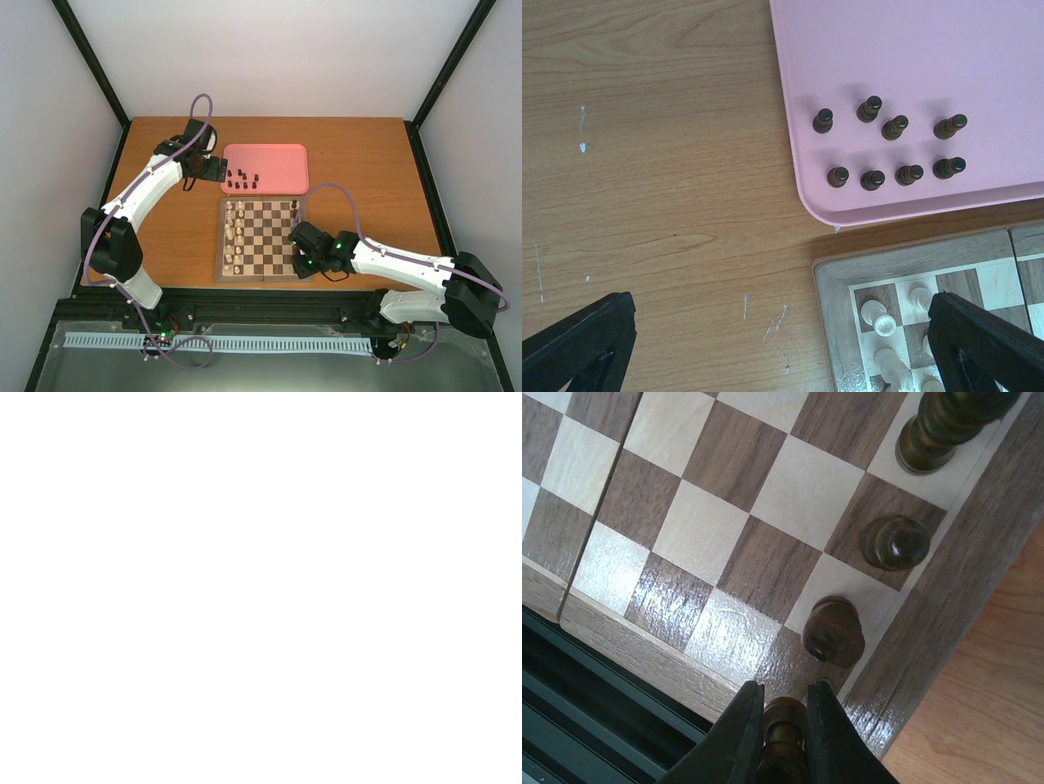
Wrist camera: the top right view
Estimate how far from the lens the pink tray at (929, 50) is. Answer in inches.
10.2 inches
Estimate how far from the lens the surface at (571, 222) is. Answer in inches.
10.2 inches
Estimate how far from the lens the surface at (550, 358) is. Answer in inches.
2.5 inches
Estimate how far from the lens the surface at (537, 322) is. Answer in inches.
10.0 inches
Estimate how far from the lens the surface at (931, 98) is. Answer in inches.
10.1 inches
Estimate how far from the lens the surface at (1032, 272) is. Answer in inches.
8.8 inches
